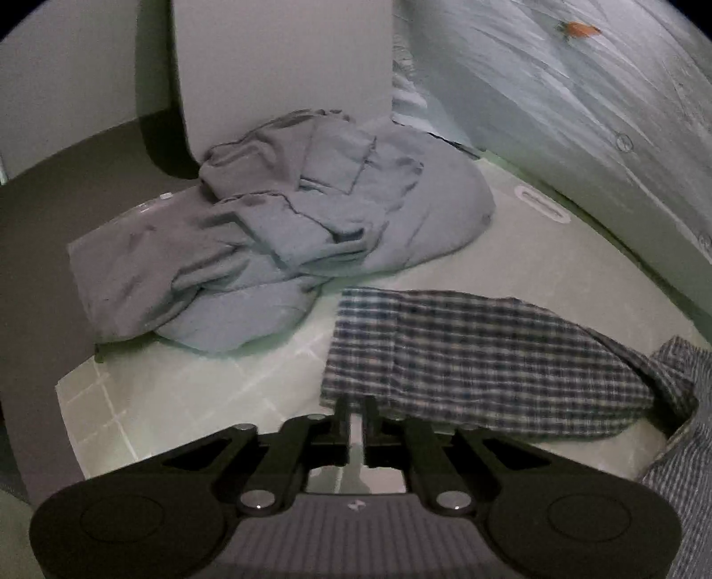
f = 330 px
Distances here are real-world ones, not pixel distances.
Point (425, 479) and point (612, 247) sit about 524 millimetres from each other.
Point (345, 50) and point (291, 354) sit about 469 millimetres from each other.
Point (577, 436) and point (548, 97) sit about 455 millimetres from each other.
